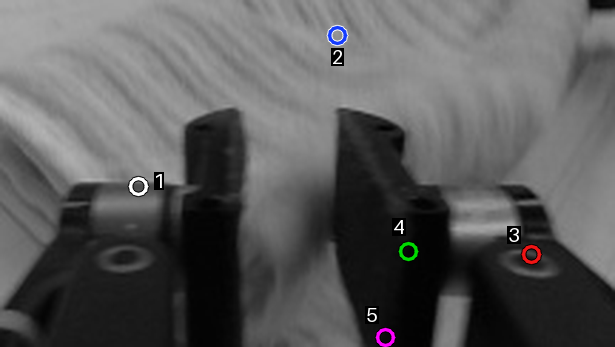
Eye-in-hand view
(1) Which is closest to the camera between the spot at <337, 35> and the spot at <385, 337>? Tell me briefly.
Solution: Looks like the spot at <385, 337>.
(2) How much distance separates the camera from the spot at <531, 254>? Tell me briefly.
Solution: Approximately 7.4 cm.
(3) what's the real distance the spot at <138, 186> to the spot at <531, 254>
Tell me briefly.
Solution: My estimate is 4.9 cm.
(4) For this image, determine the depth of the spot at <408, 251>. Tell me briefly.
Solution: 7.7 cm or so.
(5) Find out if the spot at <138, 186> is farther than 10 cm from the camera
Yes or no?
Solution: No.
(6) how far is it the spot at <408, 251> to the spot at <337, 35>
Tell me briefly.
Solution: I get 17.1 cm.
